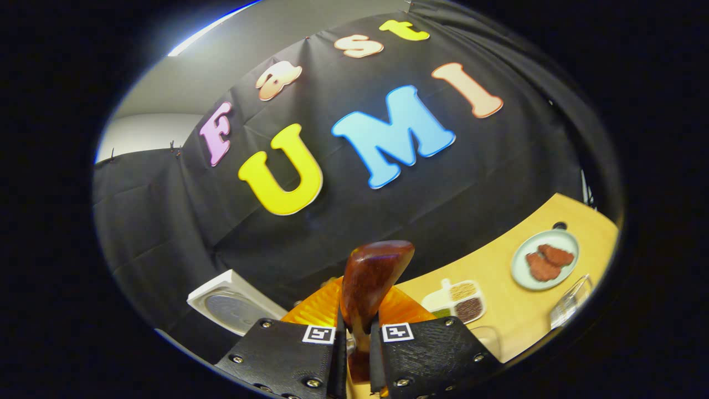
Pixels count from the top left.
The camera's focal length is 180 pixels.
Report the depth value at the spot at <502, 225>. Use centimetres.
50.4 cm

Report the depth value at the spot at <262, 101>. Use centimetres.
57.1 cm

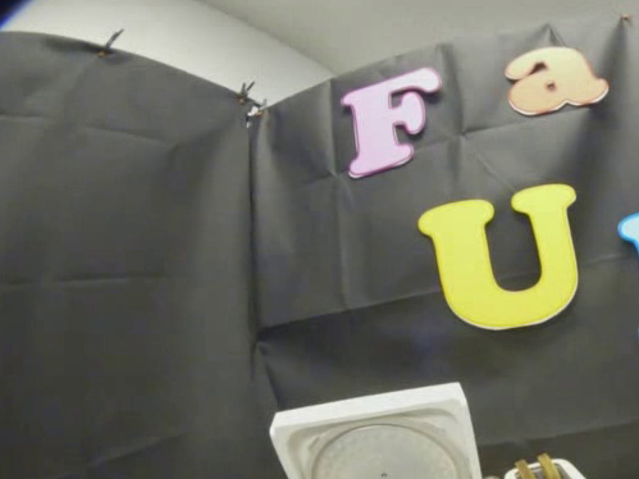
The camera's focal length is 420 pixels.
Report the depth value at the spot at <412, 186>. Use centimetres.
103.6 cm

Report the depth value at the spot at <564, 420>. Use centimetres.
67.7 cm

